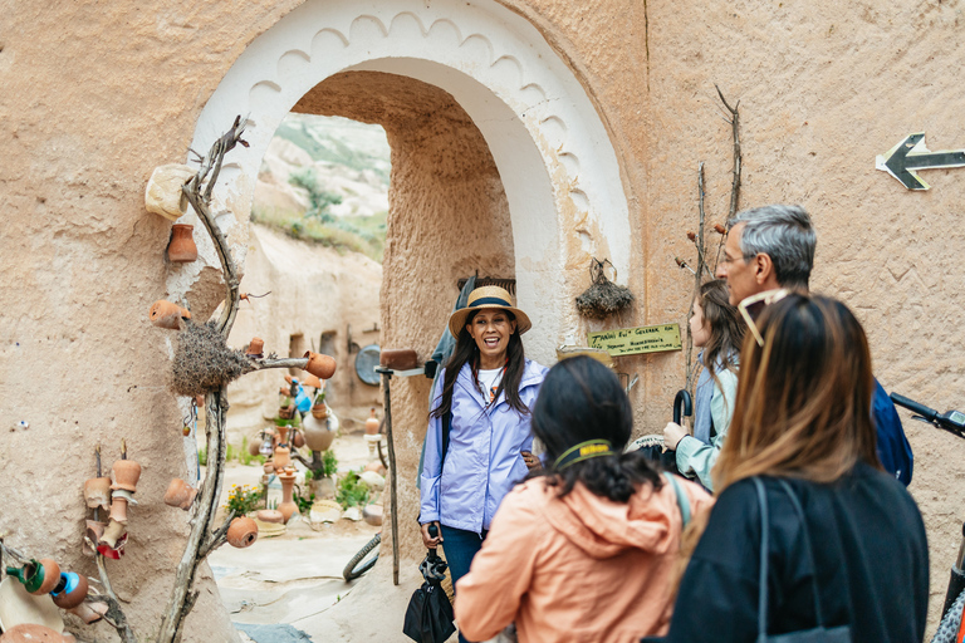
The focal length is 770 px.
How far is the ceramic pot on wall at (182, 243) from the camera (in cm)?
261.7
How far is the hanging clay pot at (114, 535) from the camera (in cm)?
248.0
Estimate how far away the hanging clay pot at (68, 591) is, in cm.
234.8
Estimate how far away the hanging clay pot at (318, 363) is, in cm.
281.2
